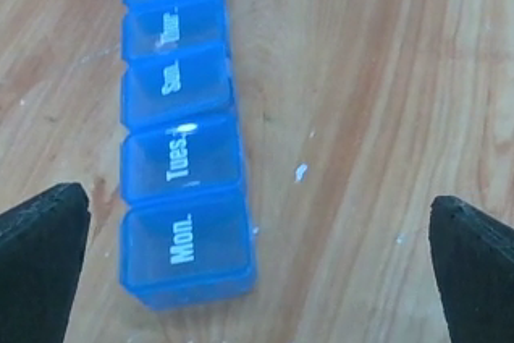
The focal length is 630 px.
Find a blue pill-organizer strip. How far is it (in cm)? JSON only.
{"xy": [186, 233], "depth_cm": 18.6}
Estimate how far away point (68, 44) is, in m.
0.270
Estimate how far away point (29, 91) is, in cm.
26.0
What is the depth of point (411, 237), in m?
0.198
